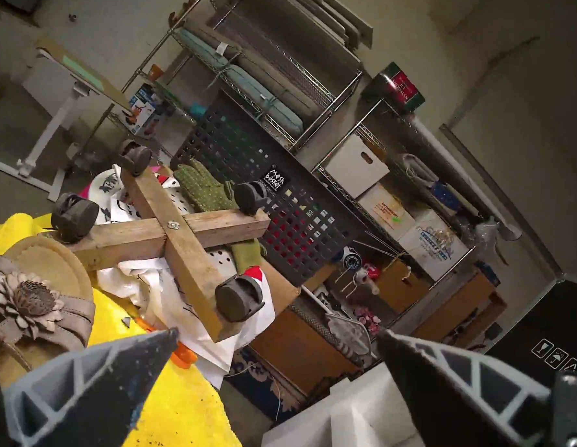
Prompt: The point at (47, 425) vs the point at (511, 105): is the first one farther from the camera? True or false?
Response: false

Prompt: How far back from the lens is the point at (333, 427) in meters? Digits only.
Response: 0.93

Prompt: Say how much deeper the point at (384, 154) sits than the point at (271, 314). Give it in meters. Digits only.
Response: 1.38

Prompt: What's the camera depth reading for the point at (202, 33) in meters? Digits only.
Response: 2.24

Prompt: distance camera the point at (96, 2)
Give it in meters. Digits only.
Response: 2.49

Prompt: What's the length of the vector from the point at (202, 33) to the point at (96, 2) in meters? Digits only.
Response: 1.28

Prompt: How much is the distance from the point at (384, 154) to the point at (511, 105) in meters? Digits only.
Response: 1.23

